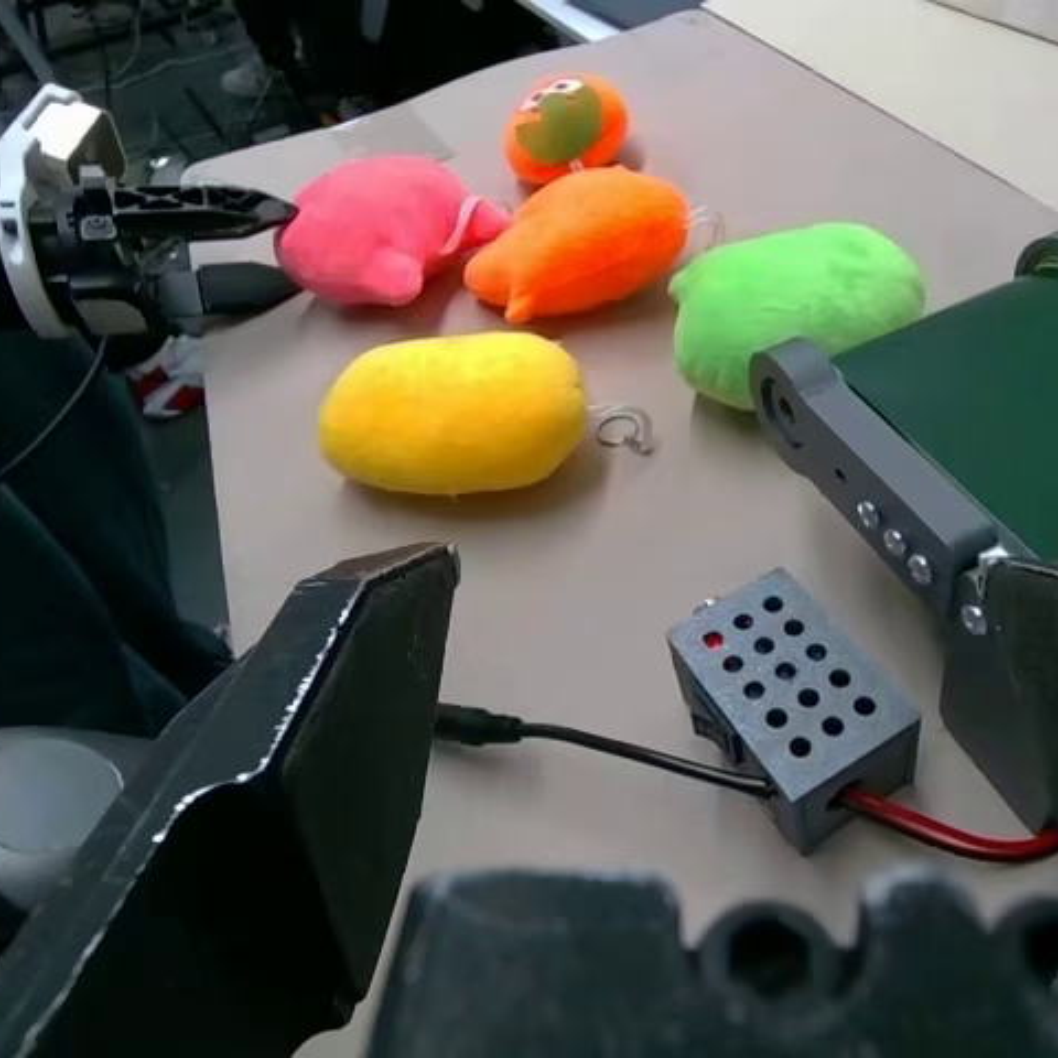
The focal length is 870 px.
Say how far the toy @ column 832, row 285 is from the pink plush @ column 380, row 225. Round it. approx. 22 centimeters
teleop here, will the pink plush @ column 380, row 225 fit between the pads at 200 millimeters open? yes
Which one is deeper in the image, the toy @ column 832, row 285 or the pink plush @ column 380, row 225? the pink plush
